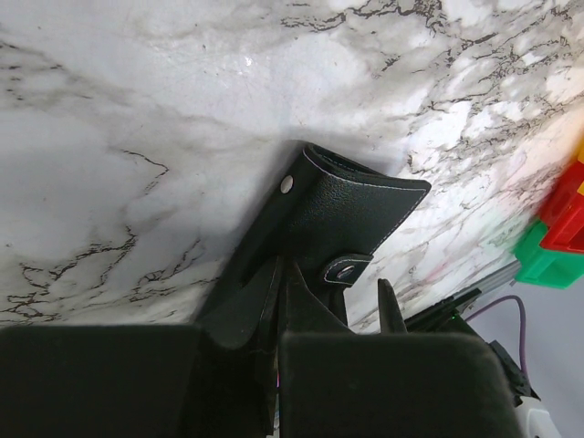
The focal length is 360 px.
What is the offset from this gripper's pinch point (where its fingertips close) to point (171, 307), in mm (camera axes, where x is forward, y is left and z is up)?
(1, 46, -17)

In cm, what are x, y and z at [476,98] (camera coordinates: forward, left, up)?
(17.3, -8.9, 6.1)

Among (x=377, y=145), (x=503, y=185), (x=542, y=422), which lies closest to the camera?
(x=377, y=145)

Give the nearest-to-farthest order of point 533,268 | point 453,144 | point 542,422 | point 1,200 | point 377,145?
point 1,200 < point 377,145 < point 453,144 < point 542,422 < point 533,268

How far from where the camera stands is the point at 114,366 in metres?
0.031

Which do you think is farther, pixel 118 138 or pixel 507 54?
pixel 507 54

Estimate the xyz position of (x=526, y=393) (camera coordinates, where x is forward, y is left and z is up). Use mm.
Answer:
(436, -287, -210)

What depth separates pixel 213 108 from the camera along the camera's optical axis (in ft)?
0.322

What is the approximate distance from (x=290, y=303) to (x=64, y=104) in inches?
2.76

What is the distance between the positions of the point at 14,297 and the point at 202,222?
0.059 meters

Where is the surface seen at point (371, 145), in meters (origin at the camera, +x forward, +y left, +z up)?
(0.151, -0.033, 0.033)

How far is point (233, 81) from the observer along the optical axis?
0.315ft

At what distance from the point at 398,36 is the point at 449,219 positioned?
185 mm

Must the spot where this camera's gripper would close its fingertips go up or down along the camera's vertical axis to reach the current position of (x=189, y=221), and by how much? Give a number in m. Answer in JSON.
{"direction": "up", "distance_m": 0.019}

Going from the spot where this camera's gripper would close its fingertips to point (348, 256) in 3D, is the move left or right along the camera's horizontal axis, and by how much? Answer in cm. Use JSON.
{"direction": "right", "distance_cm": 3.1}

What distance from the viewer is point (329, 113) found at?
0.408 ft

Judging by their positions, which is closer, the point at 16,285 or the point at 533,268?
the point at 16,285

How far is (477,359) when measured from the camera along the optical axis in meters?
0.031

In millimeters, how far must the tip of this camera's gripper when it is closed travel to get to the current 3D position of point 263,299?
52

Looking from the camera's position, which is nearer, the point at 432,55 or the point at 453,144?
the point at 432,55

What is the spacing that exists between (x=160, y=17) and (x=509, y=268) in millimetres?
700

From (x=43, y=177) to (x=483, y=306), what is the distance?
80.8 cm

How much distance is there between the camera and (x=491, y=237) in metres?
0.391

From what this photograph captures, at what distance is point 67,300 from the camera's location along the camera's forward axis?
11.6 centimetres

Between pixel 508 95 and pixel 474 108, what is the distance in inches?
1.10

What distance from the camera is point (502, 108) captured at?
0.194 meters

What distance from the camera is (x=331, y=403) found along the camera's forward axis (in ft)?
0.095
